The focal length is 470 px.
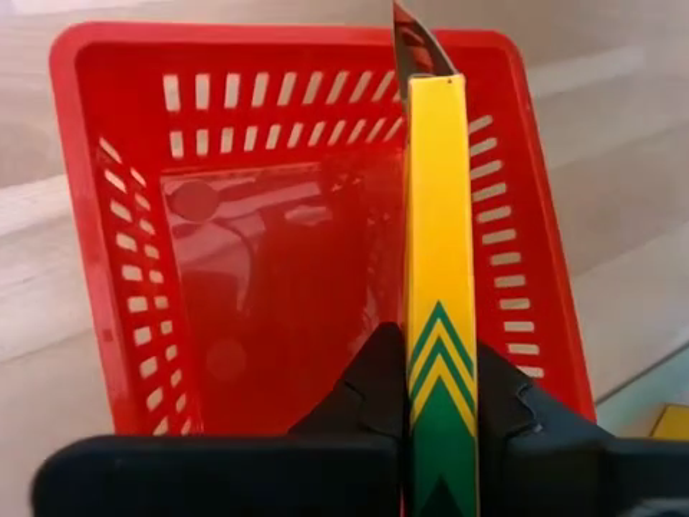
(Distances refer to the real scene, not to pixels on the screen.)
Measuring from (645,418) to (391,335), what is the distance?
0.182m

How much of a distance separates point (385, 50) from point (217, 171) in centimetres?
6.8

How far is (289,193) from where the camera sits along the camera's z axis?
0.161m

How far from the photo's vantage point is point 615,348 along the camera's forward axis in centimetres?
20.7

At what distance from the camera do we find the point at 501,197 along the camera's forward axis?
141 mm

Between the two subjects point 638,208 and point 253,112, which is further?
point 638,208

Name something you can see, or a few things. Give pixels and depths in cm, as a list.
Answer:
- red basket (124, 287): 10.1 cm
- yellow-and-green card boxes (439, 287): 7.2 cm

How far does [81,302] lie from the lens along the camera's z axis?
5.45 inches

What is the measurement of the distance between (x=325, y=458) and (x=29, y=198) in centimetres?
13.8

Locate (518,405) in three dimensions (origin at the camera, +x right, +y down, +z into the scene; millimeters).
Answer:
(25, 21, 66)

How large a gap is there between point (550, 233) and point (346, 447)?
113mm

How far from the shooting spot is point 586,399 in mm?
126

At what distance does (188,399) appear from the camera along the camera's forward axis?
0.141m

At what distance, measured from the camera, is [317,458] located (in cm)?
3.5

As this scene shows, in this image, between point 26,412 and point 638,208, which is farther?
point 638,208

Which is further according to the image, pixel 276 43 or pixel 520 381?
pixel 276 43

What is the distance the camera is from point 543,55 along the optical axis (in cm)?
20.9

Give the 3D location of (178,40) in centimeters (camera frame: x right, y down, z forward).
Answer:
(-3.5, -4.6, 10.1)
